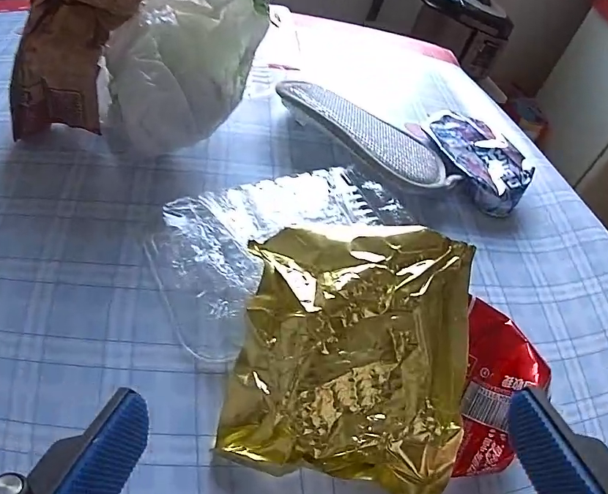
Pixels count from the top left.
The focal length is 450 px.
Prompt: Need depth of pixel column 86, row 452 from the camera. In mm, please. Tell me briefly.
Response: Pixel column 86, row 452 sits 79 millimeters from the camera.

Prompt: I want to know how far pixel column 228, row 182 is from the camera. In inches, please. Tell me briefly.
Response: The distance from the camera to pixel column 228, row 182 is 12.6 inches.

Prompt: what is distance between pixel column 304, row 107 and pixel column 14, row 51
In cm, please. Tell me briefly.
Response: Measured point to point, pixel column 304, row 107 and pixel column 14, row 51 are 32.5 centimeters apart.

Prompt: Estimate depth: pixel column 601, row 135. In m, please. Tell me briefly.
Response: Pixel column 601, row 135 has a depth from the camera of 1.342 meters.

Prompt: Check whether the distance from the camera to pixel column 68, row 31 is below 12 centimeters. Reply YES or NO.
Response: NO

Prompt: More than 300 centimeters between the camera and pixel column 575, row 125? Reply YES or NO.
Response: NO

